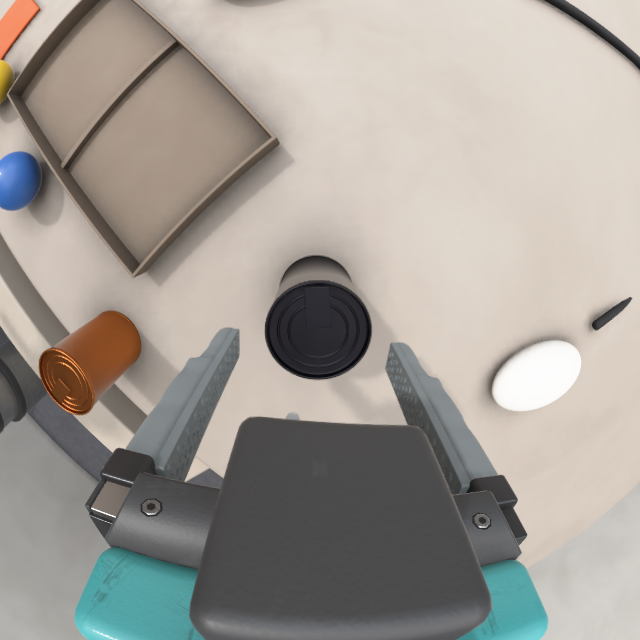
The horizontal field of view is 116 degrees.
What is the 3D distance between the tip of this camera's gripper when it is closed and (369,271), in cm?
11.5

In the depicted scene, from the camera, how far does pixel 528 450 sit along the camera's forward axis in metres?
0.35

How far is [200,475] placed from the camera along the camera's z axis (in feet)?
4.38

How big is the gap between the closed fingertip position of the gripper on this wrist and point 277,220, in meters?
0.12

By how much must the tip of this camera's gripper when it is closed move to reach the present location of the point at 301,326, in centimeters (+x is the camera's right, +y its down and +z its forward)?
(-0.8, -1.2, 1.3)

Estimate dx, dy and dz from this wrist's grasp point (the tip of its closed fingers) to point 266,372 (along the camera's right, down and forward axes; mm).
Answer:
(-47, 33, 121)

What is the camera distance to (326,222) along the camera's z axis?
24.2cm

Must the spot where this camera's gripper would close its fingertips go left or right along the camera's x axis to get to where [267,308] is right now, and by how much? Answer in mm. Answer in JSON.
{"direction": "left", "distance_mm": 42}

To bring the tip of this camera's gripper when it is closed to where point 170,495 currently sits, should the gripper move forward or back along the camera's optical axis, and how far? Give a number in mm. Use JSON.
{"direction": "back", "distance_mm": 116}

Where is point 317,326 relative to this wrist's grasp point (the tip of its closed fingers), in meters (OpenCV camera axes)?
(0.002, -0.012, 0.011)

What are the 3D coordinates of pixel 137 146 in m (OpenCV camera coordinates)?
(-0.154, -0.147, 0.207)

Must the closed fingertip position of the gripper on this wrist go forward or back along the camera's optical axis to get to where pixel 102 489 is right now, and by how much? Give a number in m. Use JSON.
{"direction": "back", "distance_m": 0.113}

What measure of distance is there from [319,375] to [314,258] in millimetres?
95

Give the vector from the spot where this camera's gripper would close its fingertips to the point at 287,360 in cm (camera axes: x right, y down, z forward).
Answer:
(-1.7, 0.8, 2.0)

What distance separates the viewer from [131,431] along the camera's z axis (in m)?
0.38

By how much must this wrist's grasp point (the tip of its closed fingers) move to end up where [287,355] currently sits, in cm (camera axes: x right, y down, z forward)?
(-1.6, 0.5, 1.9)

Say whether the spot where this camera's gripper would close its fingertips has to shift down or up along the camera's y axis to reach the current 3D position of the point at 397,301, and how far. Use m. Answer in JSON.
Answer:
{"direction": "up", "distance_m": 0.032}

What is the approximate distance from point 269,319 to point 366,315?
0.180ft

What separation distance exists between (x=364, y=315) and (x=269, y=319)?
54 mm

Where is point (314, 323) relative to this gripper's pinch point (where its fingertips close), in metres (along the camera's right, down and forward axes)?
(0.000, -0.014, 0.010)
